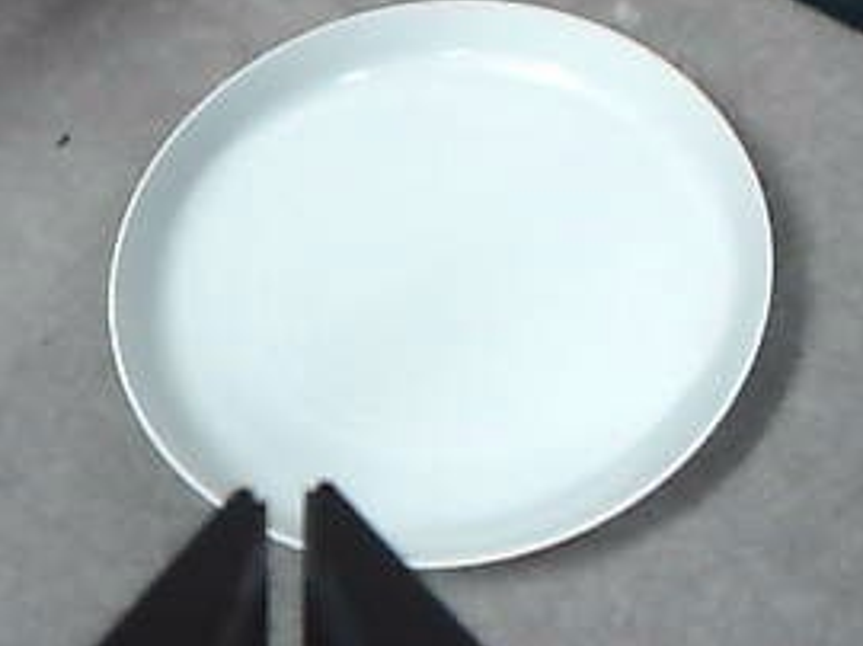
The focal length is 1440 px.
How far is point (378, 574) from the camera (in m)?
0.103
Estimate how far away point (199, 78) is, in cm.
48.2
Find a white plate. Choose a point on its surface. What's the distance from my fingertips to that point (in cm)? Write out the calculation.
Where the fingertips would meet: pixel (289, 534), depth ≈ 12.3 cm
White plate: pixel (439, 270), depth ≈ 41.4 cm
Ahead = object depth − fingertip depth = 41.4 − 12.3 = 29.1 cm
Right of the fingertips ≈ 4.5 cm
Down from the fingertips ≈ -0.6 cm
Distance = √(ahead² + right² + down²) = √(29.1² + 4.5² + (-0.6)²) = 29.5 cm
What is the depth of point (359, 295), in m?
0.416
